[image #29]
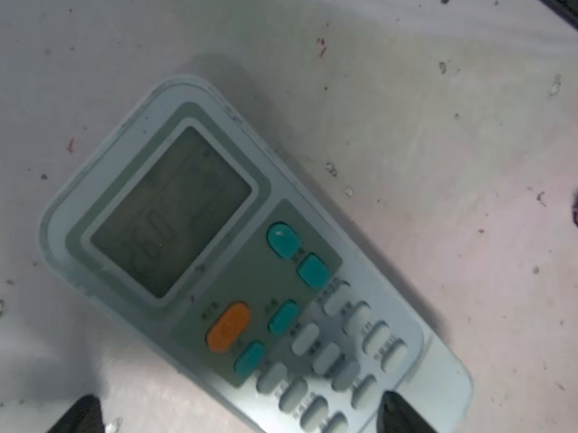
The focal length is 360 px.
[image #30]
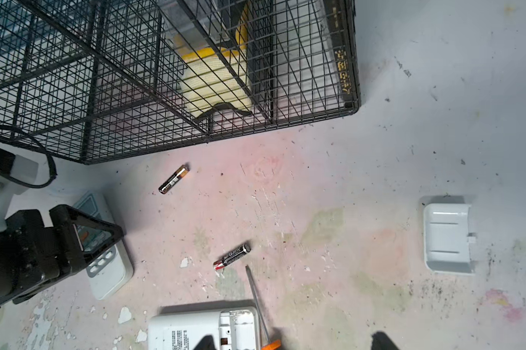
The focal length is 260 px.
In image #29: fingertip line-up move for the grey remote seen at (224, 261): Left by 0.2 cm, then up by 3.1 cm.
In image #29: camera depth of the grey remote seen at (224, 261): 9.6 cm.
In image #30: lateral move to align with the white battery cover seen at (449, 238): Right by 14.1 cm.
